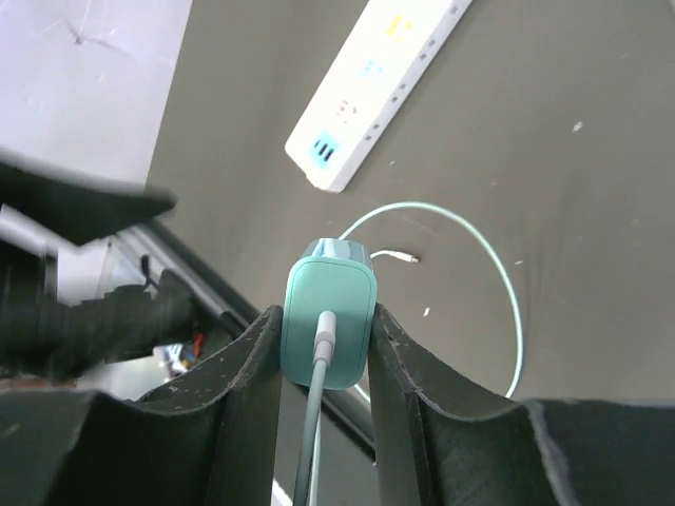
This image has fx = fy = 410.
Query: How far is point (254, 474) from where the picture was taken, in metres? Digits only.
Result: 0.090
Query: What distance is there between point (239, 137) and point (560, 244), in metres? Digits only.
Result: 0.404
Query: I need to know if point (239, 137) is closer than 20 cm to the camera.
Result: no
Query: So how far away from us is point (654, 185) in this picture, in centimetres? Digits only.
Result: 26.8
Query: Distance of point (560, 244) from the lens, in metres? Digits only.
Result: 0.303
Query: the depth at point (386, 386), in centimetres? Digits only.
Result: 9.7
